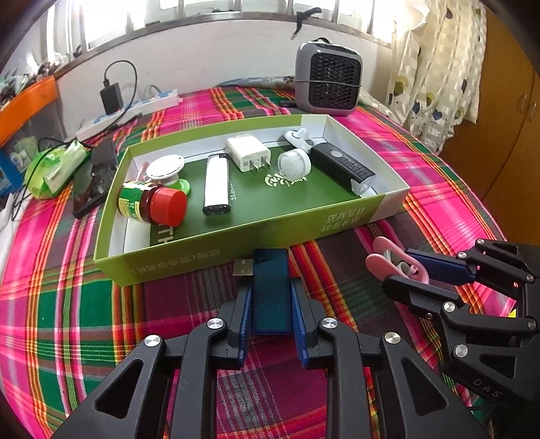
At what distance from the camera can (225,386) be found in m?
0.089

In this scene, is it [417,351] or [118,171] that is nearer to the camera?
[417,351]

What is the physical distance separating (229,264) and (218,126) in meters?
0.149

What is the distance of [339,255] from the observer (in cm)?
14.5

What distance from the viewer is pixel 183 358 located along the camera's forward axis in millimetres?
57

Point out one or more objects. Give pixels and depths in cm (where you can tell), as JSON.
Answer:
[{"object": "blue USB stick", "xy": [271, 290], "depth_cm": 11.2}, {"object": "green box", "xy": [236, 239], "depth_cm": 11.8}, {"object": "wooden cabinet", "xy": [506, 134]}]

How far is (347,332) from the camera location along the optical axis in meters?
0.070

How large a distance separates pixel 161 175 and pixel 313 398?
183mm

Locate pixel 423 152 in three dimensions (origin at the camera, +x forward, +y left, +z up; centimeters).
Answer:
(27.3, -27.0, 13.5)

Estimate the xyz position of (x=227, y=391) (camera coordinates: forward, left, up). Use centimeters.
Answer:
(8.7, 2.3, -8.8)

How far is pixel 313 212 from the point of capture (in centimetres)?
12.1

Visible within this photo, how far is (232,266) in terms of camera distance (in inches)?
5.35

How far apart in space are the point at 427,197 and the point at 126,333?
31.8 centimetres

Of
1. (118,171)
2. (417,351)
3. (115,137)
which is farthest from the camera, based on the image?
(115,137)

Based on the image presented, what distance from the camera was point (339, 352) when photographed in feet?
0.198

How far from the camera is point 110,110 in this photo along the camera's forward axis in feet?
0.956

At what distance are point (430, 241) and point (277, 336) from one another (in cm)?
16.4

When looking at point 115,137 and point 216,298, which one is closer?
point 216,298
